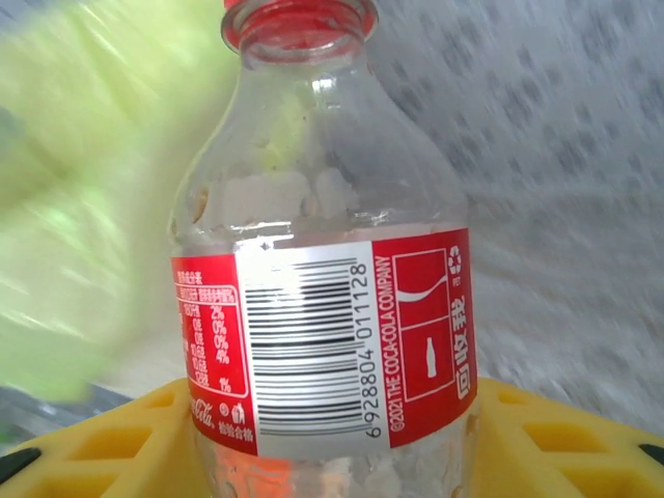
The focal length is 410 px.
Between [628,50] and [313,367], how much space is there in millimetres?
420

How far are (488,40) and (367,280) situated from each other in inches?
15.09

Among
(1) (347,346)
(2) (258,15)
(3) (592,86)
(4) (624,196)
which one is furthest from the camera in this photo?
(4) (624,196)

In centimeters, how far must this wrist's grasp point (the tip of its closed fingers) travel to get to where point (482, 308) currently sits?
32.5

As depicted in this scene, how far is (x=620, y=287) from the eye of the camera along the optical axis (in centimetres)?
36.2

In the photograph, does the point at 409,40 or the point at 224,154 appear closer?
the point at 224,154

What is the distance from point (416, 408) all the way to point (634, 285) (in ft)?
1.28

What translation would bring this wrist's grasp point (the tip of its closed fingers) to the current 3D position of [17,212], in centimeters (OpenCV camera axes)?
(-23.8, -6.3, 20.7)

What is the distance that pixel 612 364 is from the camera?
0.33m

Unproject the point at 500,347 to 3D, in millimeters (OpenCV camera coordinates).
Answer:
(149, 87, 359)

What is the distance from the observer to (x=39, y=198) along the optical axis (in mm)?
317

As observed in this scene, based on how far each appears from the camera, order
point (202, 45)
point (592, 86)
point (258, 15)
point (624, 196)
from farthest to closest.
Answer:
point (624, 196)
point (592, 86)
point (202, 45)
point (258, 15)

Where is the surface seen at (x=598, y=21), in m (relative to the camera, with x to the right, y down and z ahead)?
(0.217, -0.187, 0.329)

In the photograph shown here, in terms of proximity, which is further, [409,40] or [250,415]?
[409,40]

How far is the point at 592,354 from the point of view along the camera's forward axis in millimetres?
335

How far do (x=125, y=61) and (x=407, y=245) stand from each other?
1.155 feet

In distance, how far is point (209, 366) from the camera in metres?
0.07

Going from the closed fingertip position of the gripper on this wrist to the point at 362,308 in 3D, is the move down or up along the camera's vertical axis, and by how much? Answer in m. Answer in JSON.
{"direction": "up", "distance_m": 0.027}

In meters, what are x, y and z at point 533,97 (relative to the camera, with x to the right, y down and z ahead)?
(0.196, -0.149, 0.392)

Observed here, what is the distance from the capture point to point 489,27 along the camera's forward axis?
0.35 metres

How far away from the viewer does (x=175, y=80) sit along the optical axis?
0.34m

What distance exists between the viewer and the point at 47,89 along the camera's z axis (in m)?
0.31

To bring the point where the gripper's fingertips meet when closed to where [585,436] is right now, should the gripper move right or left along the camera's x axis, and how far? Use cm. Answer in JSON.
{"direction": "right", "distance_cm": 4.3}

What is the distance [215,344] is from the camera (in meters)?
0.07

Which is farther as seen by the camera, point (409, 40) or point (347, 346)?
point (409, 40)

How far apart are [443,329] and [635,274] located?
39.5cm

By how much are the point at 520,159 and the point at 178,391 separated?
0.46 metres
